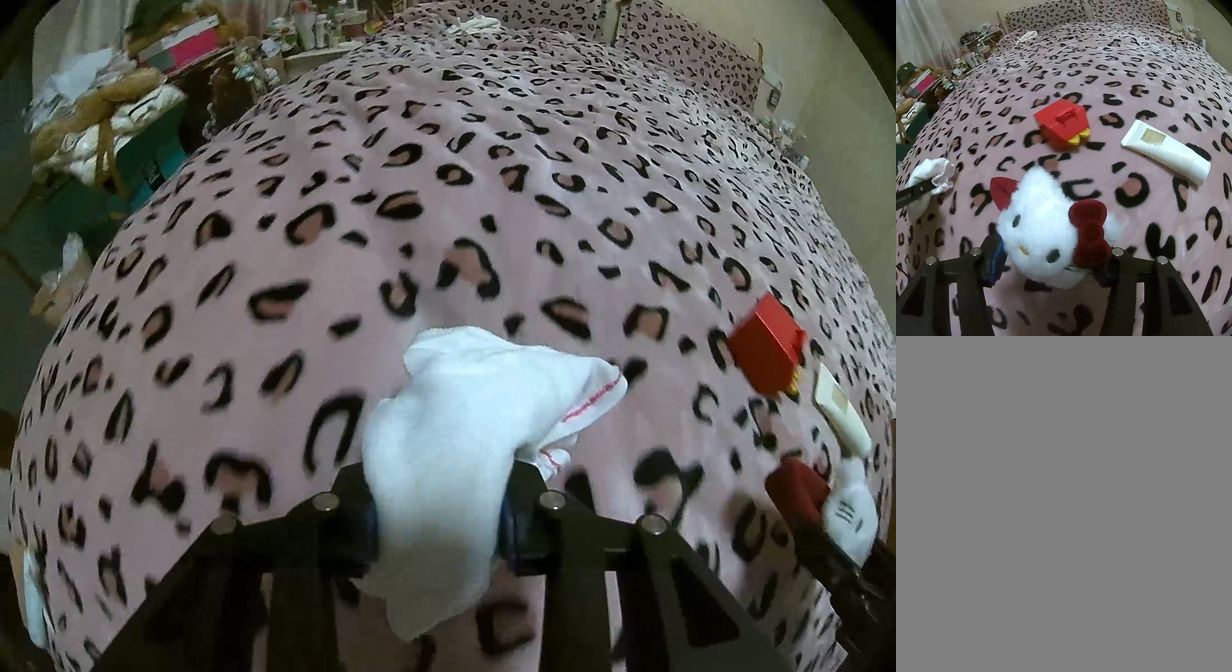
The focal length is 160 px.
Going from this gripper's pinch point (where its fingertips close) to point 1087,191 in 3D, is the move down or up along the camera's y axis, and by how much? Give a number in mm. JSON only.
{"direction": "up", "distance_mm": 22}

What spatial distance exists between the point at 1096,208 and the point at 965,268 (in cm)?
7.0

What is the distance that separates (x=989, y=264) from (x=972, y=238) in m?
0.126

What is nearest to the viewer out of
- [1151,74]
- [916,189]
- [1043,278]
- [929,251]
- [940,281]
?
[940,281]

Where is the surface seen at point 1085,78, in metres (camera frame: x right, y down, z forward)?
(0.047, -0.178, 0.279)

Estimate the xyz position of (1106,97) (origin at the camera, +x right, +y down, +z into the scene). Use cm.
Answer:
(7.1, -11.5, 23.4)

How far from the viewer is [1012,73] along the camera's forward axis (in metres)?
0.423

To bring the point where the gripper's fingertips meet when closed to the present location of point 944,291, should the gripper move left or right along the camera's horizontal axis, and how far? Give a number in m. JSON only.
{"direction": "left", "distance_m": 0.041}

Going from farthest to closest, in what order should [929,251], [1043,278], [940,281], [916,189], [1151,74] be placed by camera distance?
[1151,74] → [929,251] → [916,189] → [1043,278] → [940,281]

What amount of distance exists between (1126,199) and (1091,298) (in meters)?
0.098

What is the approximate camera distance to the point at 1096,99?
23.5 cm

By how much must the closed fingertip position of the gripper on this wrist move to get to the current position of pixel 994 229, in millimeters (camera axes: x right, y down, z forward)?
(-64, 25, 30)

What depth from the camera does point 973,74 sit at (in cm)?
57.5

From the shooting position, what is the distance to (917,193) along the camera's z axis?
128 mm

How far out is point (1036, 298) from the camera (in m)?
0.111

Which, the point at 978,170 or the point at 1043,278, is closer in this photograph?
the point at 1043,278

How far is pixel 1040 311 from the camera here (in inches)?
4.05

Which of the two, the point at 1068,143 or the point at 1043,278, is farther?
the point at 1068,143

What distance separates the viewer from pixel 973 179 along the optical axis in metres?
0.201

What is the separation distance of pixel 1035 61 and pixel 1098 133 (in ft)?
1.416

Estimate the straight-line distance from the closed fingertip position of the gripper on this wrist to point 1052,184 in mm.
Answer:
48

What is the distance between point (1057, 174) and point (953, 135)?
0.270m

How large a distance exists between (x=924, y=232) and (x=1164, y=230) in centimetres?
33.8

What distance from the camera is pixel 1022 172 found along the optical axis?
0.187 m

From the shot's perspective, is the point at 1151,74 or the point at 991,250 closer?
the point at 991,250

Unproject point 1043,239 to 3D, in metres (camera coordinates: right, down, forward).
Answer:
(-0.009, 0.035, 0.071)

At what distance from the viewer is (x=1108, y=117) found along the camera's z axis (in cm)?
20.7
